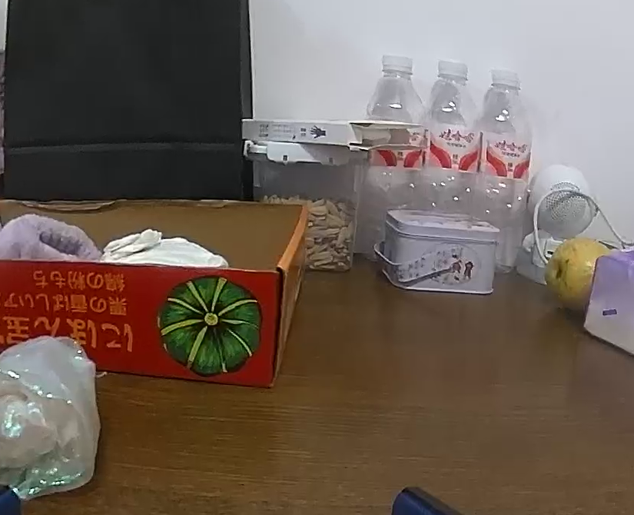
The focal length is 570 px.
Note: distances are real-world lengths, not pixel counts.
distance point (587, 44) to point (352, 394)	55cm
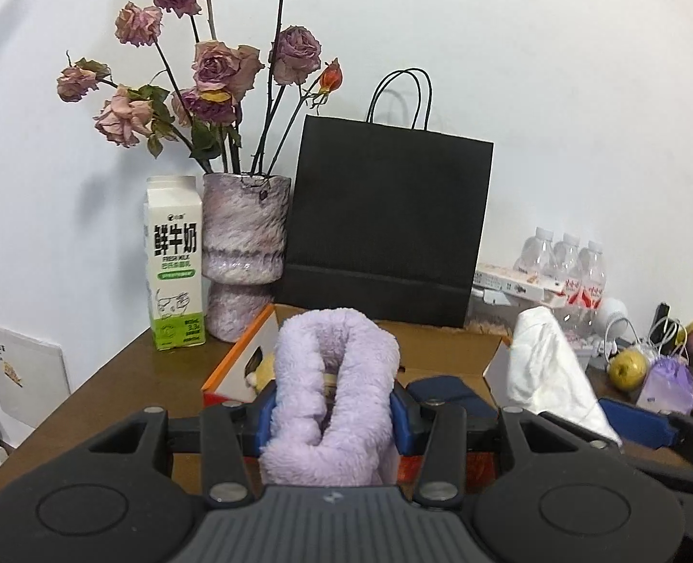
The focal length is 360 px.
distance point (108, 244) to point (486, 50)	77cm
